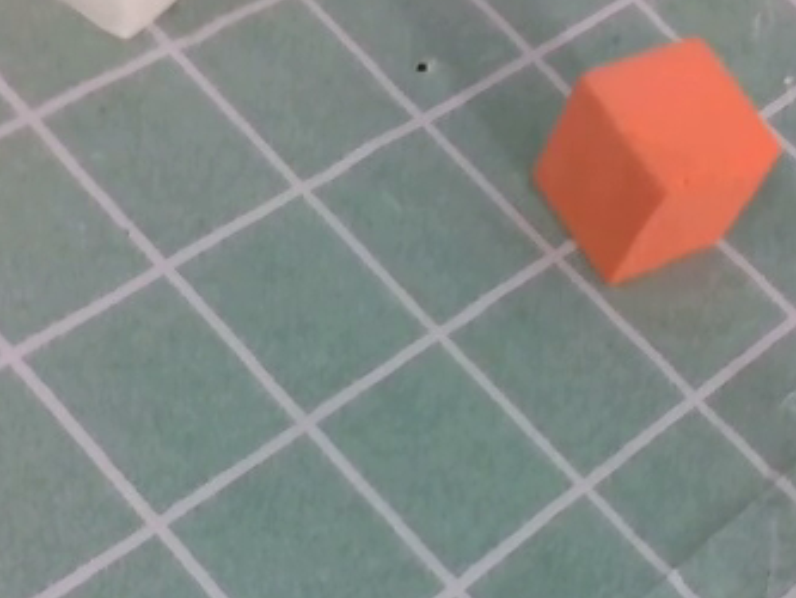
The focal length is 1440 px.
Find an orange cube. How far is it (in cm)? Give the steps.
Position in the image: (658, 154)
Edge pixels: (561, 221), (741, 94)
Apparent size = √((741 - 561)² + (221 - 94)²) = 220 px
Actual size ≈ 5.0 cm
Depth = focal length × actual size / apparent size = 1440 × 5.0 / 220 = 32.7 cm
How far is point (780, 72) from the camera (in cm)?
39.7
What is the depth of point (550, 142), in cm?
34.6
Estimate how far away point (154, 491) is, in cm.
29.8
